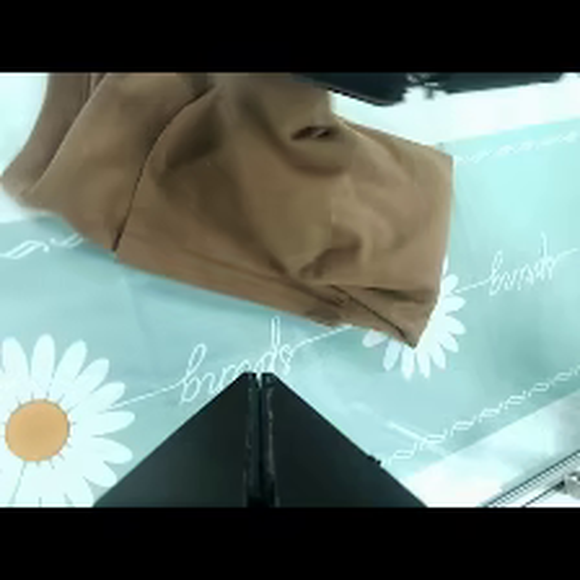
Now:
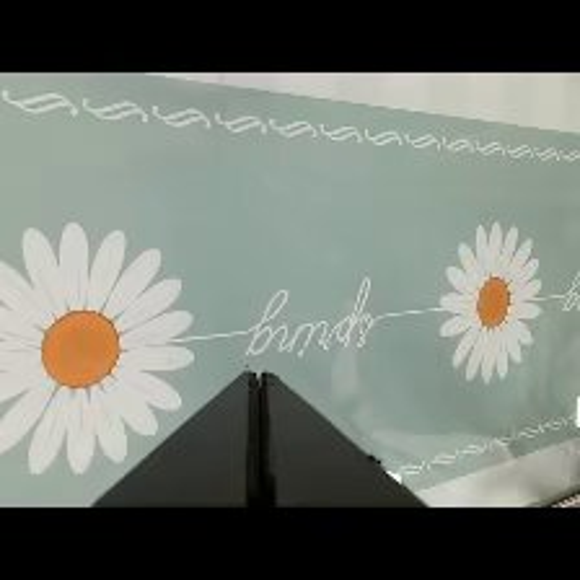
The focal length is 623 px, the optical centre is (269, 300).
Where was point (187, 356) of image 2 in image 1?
[128, 416]
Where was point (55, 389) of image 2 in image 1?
[23, 465]
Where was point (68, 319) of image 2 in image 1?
[21, 410]
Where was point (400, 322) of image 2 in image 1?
[319, 345]
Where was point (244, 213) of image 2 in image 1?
[148, 294]
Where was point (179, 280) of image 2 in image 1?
[107, 359]
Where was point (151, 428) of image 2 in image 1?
[110, 480]
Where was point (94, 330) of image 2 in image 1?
[44, 413]
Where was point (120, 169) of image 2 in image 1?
[35, 289]
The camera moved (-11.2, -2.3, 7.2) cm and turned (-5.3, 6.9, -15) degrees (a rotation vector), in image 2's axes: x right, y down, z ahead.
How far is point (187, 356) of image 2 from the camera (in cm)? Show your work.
Same point in image 1: (128, 416)
Lens distortion: small
Without the rotation = (128, 416) rotated by (5.3, -6.9, 15) degrees = (30, 310)
Parallax in x = 30 - 187 = -157 px
Pixels from centre = 30 - 269 = -239 px
Depth = (focal length × move right - pixels from centre × move ahead) / parallax = (623 × (-11.2) - (-239) × 7.2) / (-157) = (-6977.6 - (-1720.8)) / (-157) = -5256.8 / (-157) = 33.5 cm
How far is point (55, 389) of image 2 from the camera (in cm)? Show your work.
Same point in image 1: (23, 465)
Lens distortion: small
Without the rotation = (23, 465) rotated by (5.3, -6.9, 15) degrees = (-92, 331)
Parallax in x = -92 - 55 = -147 px
Pixels from centre = -92 - 269 = -361 px
Depth = (focal length × move right - pixels from centre × move ahead) / parallax = (623 × (-11.2) - (-361) × 7.2) / (-147) = (-6977.6 - (-2599.2)) / (-147) = -4378.4 / (-147) = 29.8 cm
